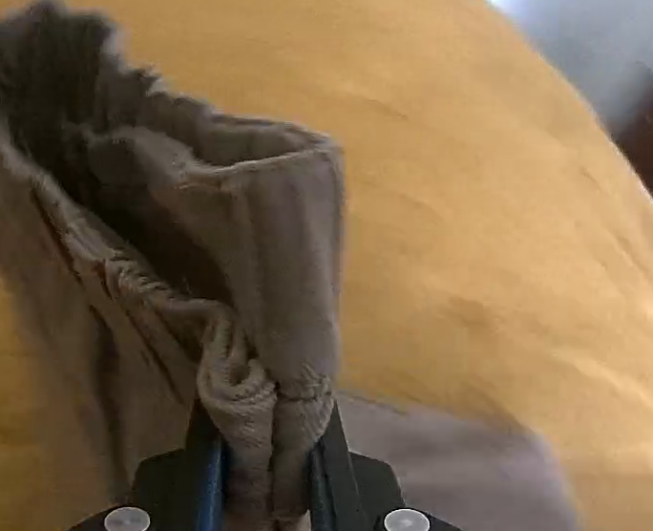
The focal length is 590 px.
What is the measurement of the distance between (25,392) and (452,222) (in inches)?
19.31

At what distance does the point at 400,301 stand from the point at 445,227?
0.15 metres

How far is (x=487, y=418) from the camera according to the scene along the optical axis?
474mm

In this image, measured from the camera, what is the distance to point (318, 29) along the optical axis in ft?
2.96

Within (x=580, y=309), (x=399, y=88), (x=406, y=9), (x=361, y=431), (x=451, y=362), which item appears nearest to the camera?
(x=361, y=431)

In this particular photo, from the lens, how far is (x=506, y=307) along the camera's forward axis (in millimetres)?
591

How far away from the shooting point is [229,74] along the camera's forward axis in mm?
688

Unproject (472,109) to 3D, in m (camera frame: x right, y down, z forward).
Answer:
(0.245, -0.256, 0.929)

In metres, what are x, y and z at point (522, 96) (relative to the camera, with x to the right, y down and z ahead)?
(0.400, -0.334, 1.099)

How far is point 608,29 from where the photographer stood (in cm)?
275.1

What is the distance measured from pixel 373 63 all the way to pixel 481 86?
0.837 feet

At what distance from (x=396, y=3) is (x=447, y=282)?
2.789 feet

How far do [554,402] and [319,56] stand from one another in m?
0.58

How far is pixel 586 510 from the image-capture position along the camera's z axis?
459mm

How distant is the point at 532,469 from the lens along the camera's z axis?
0.39 meters

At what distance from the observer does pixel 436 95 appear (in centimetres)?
90.4

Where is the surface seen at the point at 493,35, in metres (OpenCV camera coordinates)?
(0.429, -0.568, 1.349)

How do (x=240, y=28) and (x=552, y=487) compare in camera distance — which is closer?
(x=552, y=487)

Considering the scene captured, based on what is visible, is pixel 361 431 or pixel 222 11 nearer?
pixel 361 431

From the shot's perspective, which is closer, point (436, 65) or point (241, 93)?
point (241, 93)

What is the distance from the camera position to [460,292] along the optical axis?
576mm

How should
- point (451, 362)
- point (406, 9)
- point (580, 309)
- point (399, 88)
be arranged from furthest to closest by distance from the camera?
point (406, 9) > point (399, 88) > point (580, 309) > point (451, 362)

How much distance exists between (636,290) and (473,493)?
1.762ft
